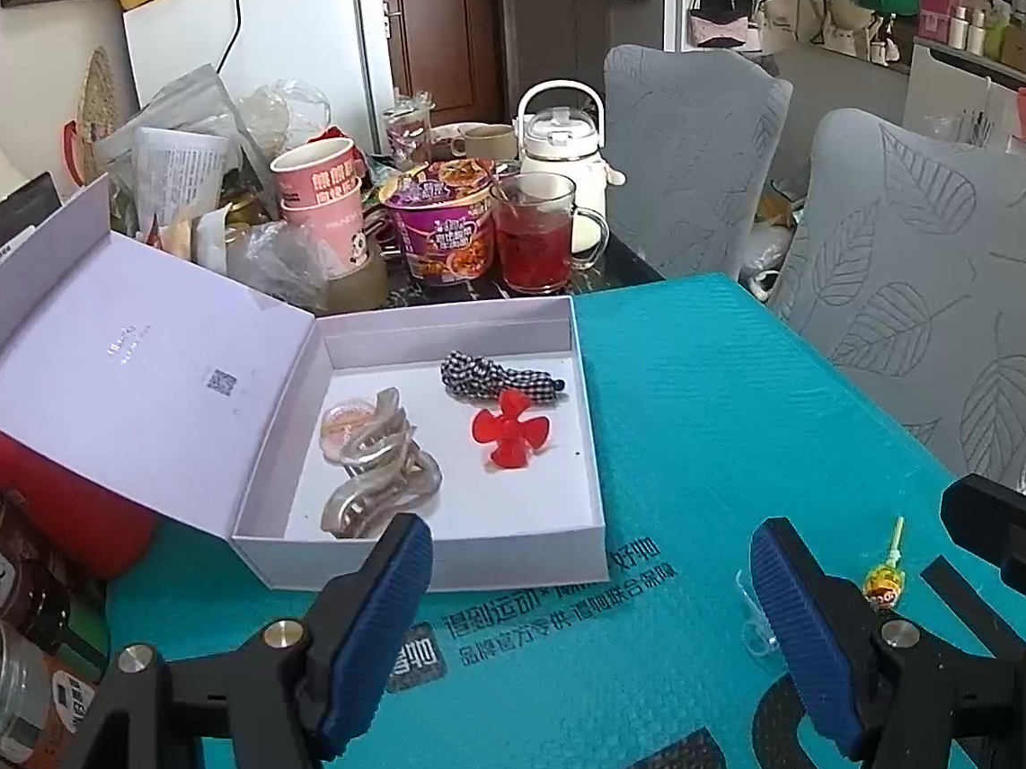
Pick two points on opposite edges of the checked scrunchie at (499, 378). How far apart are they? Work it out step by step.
Physical span ≈ 9.6 cm
Opposite edges: (440, 371), (561, 397)
Span in the image = √((561 - 440)² + (397 - 371)²) = 124 px
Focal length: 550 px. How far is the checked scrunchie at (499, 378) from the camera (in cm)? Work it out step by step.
Depth = focal length × physical span / span in the image = 550 × 9.6 / 124 = 42.6 cm
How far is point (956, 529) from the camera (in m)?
0.104
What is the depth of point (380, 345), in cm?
44.7
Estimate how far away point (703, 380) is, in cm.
44.0
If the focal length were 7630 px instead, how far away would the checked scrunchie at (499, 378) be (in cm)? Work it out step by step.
Depth = focal length × physical span / span in the image = 7630 × 9.6 / 124 = 590.7 cm
